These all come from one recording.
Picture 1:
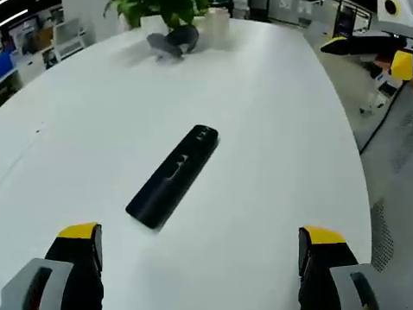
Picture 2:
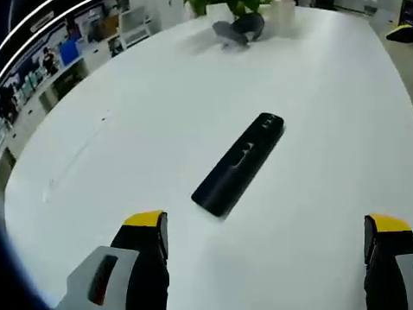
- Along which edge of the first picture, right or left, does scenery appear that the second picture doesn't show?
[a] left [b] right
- b
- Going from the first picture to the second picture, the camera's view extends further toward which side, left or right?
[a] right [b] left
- b
